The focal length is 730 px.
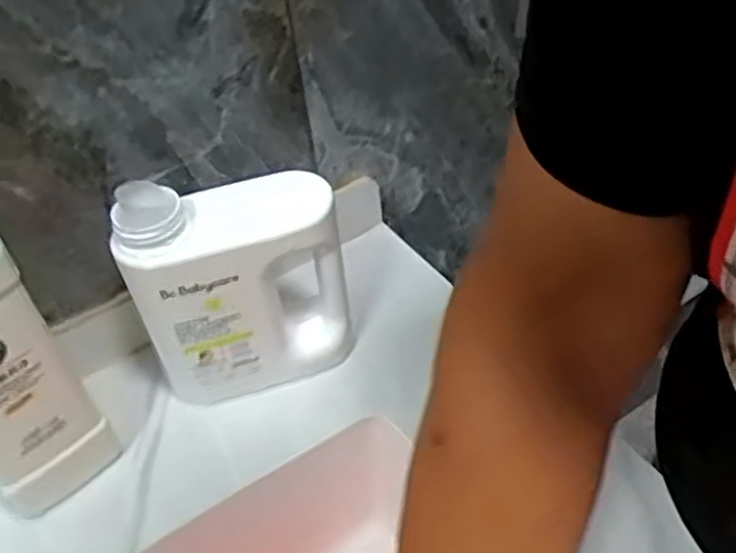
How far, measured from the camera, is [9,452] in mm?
455

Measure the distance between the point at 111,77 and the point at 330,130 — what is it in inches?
7.64

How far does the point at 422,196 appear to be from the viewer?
728mm

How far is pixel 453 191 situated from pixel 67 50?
0.423m

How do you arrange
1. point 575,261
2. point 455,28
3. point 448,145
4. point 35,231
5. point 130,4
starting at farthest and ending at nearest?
point 448,145 > point 455,28 > point 35,231 > point 130,4 > point 575,261

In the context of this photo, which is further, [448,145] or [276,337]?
[448,145]

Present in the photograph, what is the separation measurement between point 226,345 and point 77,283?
0.417 ft

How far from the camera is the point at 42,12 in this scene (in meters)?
0.415

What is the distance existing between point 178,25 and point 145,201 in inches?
4.77

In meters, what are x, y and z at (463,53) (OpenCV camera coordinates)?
(0.084, -0.197, 0.646)

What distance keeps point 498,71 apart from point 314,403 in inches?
14.10

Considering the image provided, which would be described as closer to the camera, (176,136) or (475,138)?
(176,136)

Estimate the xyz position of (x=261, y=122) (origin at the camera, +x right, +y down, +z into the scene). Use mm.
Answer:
(-80, -116, 552)

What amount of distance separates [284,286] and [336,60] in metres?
0.194

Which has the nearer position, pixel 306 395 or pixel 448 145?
pixel 306 395

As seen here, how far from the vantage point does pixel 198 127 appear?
0.519 metres

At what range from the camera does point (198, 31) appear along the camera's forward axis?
483 mm

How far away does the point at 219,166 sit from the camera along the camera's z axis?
554 millimetres

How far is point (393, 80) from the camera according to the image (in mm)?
614

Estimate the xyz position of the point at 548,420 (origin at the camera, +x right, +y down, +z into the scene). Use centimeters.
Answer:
(7.7, 6.2, 31.4)

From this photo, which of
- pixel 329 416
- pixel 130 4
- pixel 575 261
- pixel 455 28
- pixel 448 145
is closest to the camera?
pixel 575 261

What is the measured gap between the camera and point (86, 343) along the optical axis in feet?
1.843

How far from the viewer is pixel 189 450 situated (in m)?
0.537
